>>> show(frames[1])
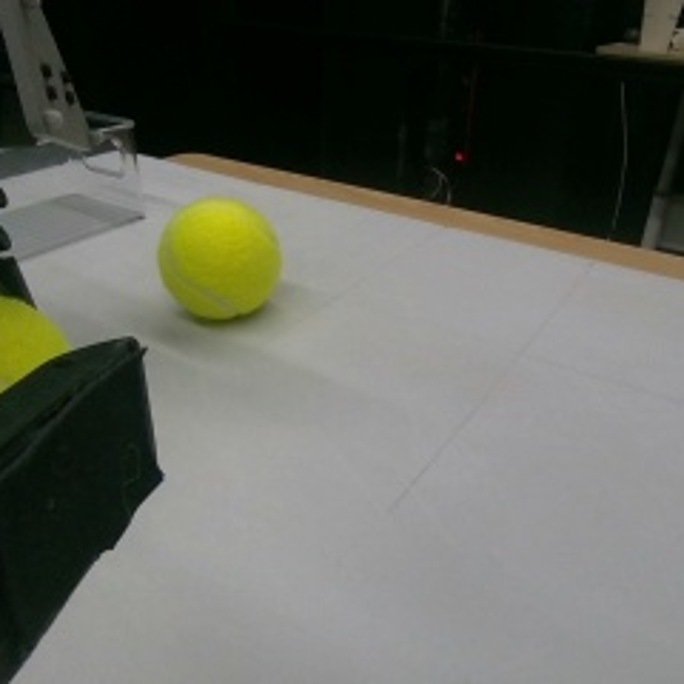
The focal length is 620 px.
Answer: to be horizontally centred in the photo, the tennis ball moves right.
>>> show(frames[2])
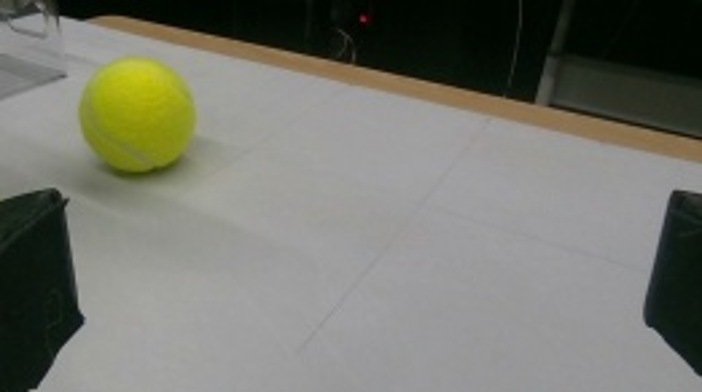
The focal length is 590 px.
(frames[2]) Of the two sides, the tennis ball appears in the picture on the left.
